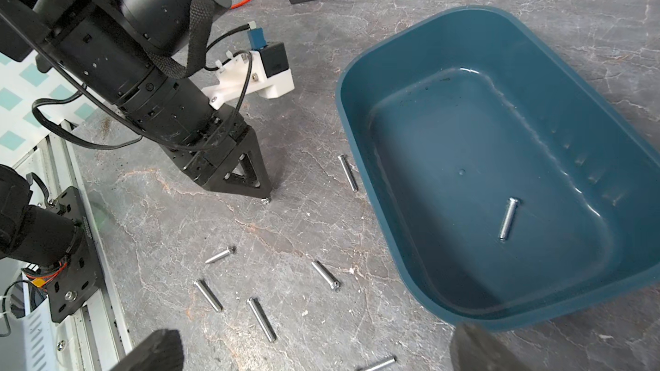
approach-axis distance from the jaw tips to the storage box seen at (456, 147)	21.8 centimetres
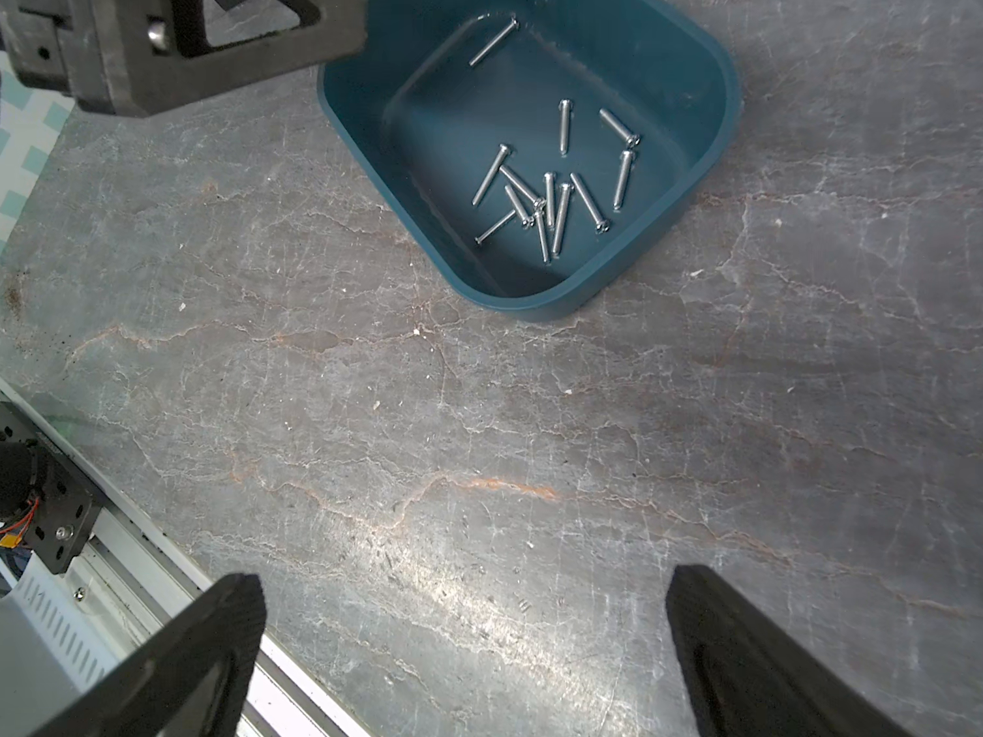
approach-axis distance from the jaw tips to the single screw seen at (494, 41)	32.7 centimetres
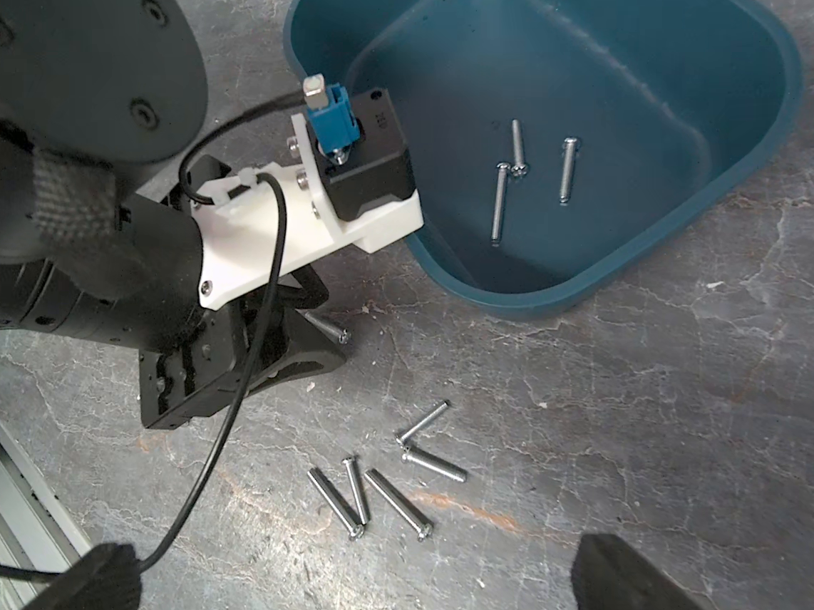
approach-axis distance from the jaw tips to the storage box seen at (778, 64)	14.3 centimetres
